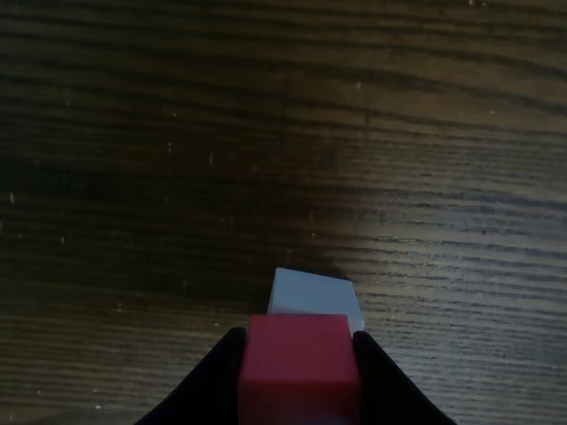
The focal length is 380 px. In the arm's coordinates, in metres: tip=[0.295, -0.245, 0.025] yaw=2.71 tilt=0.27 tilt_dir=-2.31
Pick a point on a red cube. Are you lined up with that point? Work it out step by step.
Red cube: at (293, 368)
Where the gripper would land: (295, 355)
Offset right in the image ≈ -0.002 m
Offset up in the image ≈ 0.008 m (as if seen from straight overhead; perspective puts the point's pixel below the landing spot)
Image right, in the arm's axes = (cos(yaw), sin(yaw)) = (cos(2.71), sin(2.71)) = (-0.908, 0.418)
Image up, in the arm's axes = (-sin(yaw), cos(yaw)) = (-0.418, -0.908)
Move = offset right × image right + offset up × image up = -0.002 × (-0.908, 0.418) + 0.008 × (-0.418, -0.908) = (-0.002, -0.008) m
Goal = tip + move = (0.295, -0.245) + (-0.002, -0.008) = (0.293, -0.253) m
Distance to move = √((-0.002)² + (-0.008)²) = 0.008 m
Lined up (within 0.02 m)? 0.008 < 0.02, so yes
